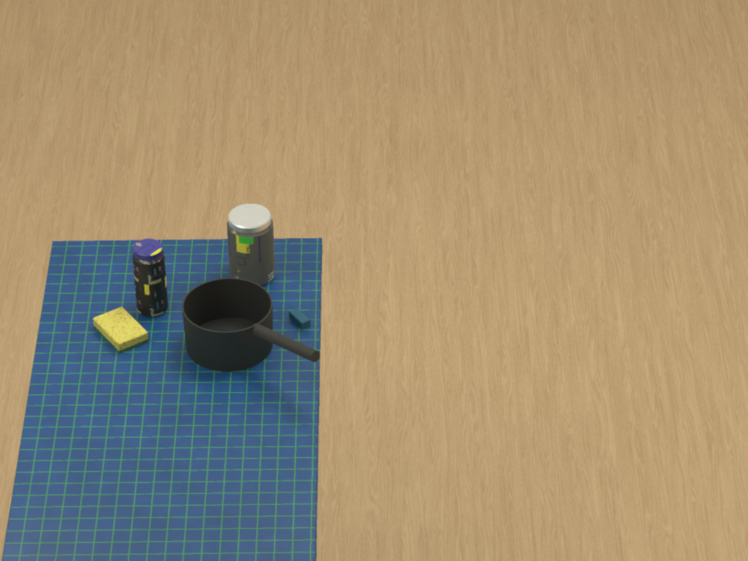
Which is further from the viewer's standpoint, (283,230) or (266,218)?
(283,230)

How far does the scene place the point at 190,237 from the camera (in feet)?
21.965

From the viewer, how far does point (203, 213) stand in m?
6.779

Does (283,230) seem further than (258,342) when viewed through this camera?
Yes

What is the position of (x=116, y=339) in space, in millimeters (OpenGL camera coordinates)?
(-486, -111, -4999)

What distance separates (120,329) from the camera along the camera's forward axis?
502.2cm

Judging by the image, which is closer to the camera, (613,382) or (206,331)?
(206,331)

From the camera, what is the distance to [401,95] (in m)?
7.218

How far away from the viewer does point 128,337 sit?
500.2 cm

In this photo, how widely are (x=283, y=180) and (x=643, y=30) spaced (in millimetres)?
1235

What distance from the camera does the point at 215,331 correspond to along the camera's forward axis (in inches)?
192.84

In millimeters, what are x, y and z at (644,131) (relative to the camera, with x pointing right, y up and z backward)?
(721, 396, -7060)

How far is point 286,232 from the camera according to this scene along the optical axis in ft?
22.008

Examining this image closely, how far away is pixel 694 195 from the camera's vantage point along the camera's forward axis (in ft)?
22.376

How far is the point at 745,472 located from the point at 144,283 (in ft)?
5.308

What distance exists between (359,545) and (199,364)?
3.110ft

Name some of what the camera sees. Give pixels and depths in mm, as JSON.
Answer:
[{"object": "pot", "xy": [233, 326], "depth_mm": 5061}, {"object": "jar", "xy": [251, 243], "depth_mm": 5098}]

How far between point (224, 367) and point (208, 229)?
1802mm
